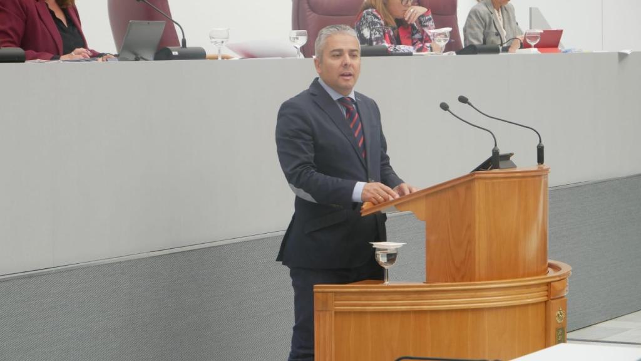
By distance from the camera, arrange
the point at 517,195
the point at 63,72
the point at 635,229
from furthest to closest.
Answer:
the point at 635,229
the point at 63,72
the point at 517,195

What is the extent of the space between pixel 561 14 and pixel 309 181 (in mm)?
11663

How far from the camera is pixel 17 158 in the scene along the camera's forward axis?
6160mm

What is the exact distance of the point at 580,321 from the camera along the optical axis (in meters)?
10.2

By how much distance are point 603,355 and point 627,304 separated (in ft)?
24.5

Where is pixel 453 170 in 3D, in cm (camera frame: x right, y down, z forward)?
(62, -5, 914)

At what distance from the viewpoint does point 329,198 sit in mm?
5609

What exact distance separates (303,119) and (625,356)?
243 centimetres

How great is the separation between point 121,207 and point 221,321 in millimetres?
817

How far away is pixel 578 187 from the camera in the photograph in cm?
1027

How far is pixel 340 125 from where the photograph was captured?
584cm

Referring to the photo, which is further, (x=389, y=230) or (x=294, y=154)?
(x=389, y=230)

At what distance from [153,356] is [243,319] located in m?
0.66

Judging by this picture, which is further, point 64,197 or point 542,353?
point 64,197

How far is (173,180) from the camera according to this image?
7000 millimetres

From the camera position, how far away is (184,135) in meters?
7.10

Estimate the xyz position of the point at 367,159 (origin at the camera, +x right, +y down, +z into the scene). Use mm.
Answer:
(140, -63, 5922)

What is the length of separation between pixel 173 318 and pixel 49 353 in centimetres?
79

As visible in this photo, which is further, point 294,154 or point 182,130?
point 182,130

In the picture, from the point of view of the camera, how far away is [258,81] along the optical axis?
7609mm

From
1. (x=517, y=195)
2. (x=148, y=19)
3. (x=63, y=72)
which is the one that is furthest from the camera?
(x=148, y=19)

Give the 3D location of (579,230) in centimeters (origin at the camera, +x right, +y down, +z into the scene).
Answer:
(135, 26, 1024)

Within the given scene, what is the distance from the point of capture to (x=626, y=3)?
712 inches
